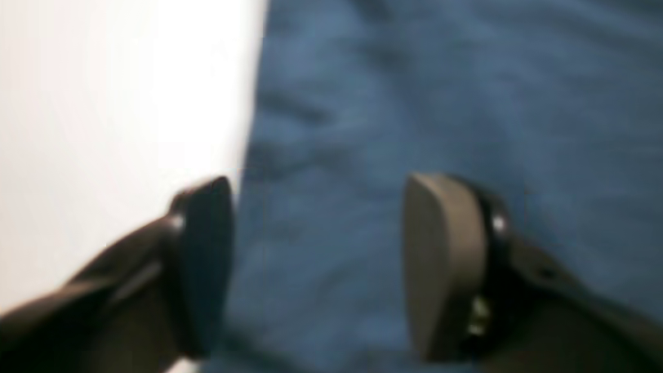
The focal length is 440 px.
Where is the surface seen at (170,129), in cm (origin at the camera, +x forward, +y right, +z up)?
(20.7, -7.4, 2.6)

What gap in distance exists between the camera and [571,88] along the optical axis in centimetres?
22.5

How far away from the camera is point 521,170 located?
0.21 metres

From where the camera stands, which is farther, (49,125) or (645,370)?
(49,125)

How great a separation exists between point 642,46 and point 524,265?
213mm

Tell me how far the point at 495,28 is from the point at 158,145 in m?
0.17

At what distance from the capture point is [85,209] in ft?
0.64

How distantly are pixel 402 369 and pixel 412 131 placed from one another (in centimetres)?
10.8

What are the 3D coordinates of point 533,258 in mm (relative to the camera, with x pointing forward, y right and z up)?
(83, 38, -14)

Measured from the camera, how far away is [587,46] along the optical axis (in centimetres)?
23.2

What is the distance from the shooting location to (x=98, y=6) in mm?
223

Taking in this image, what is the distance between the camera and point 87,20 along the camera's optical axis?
8.69 inches

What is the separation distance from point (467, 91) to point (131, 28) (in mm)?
165

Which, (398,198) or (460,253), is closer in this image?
(460,253)

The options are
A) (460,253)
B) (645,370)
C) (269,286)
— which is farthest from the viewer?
(269,286)

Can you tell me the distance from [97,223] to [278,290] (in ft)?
0.28

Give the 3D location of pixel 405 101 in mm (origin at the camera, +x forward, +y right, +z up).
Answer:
(217, 35, 40)

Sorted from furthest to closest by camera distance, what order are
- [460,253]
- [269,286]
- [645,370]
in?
1. [269,286]
2. [460,253]
3. [645,370]

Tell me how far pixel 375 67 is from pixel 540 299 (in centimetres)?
16.7

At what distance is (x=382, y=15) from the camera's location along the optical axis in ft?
0.76

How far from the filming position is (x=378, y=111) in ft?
0.70

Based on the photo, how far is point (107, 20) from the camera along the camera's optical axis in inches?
8.71

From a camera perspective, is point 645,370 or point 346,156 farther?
point 346,156
